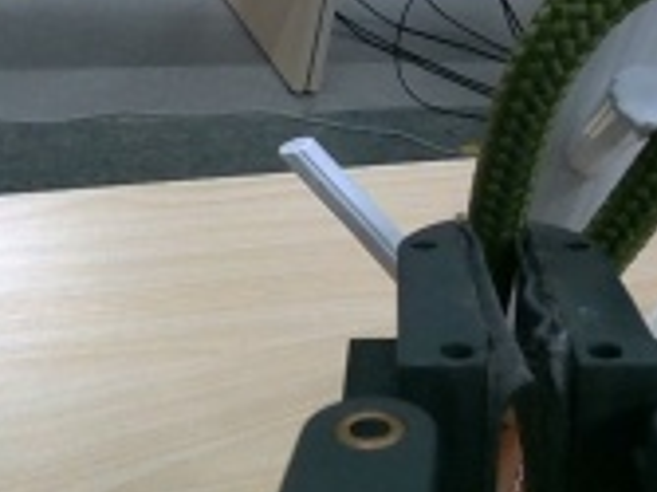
- Who's closer to the camera, point 53,112 or point 592,281?
[1] point 592,281
[2] point 53,112
- 1
- How much distance separates the camera from point 245,41?
[1] 1.17 m
[2] 2.04 m
- 2
- What's the distance from my viewpoint to point 72,116?
[1] 3.54 m
[2] 1.66 m
- 2
- point 281,29 or point 179,427 nearer to camera
[1] point 179,427
[2] point 281,29
- 1
